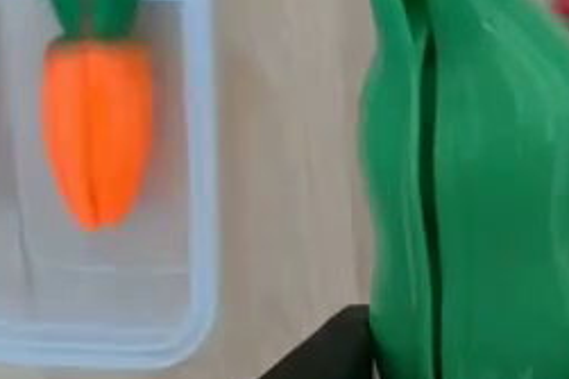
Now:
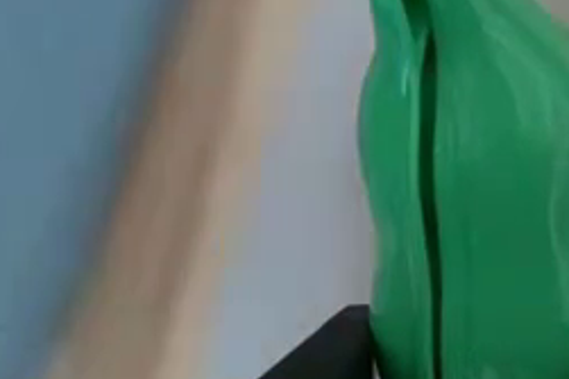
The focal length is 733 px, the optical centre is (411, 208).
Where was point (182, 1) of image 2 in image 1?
out of view
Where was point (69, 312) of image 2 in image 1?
out of view
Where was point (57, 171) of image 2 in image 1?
out of view
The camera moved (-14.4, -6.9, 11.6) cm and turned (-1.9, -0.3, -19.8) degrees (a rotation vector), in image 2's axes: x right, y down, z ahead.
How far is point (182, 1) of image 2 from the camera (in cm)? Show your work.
In image 1: out of view, so can't triangulate
Depth: about 18.8 cm
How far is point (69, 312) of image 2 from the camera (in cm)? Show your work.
In image 1: out of view, so can't triangulate
Depth: about 19.8 cm
